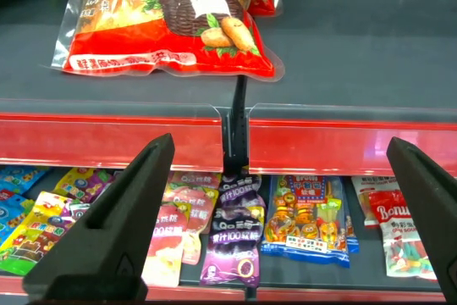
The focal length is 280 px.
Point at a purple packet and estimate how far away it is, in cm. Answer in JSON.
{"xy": [231, 261], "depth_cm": 55.1}
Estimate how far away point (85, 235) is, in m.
0.077
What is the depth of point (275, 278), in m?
0.539
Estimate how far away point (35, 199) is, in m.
0.660
